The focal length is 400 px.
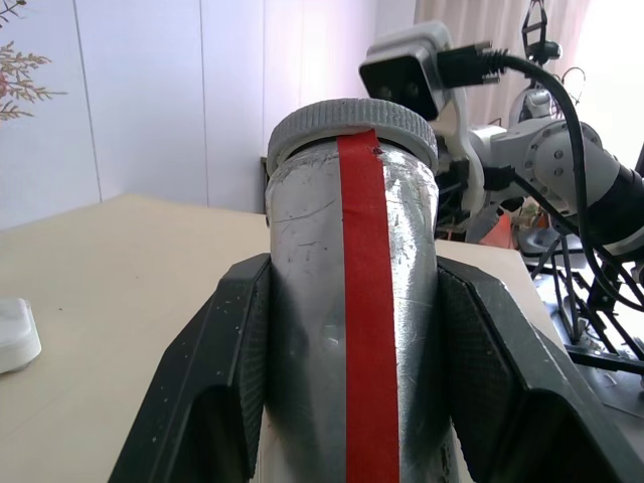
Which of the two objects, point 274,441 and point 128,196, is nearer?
point 274,441

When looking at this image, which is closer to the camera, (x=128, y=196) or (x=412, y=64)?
(x=412, y=64)

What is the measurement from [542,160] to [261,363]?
26.8cm

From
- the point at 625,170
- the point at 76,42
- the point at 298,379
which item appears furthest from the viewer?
the point at 76,42

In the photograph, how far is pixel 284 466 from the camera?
0.241ft

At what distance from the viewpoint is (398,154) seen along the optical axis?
9.2cm

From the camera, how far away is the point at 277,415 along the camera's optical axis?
77mm

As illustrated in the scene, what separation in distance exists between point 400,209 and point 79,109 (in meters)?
0.869

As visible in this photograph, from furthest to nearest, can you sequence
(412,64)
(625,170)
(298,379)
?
(625,170) > (412,64) > (298,379)

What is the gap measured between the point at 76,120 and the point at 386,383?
2.901 feet

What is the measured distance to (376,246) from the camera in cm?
7.7

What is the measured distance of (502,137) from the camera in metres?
0.277

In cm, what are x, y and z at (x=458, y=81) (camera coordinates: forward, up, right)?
(20.5, 8.6, 7.2)

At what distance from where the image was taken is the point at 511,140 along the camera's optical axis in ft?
0.895

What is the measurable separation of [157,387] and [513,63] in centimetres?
21.4

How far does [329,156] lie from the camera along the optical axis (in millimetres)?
90

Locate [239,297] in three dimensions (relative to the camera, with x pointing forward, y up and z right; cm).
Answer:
(7.4, -1.0, -1.5)

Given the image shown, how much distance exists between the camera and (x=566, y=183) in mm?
273

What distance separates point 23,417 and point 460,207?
12.96 inches

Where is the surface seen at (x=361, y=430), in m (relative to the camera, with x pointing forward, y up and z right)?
(0.065, -0.031, 0.007)

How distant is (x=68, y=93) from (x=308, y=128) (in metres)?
0.831

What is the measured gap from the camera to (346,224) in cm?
8.0

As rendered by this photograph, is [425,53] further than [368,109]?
Yes
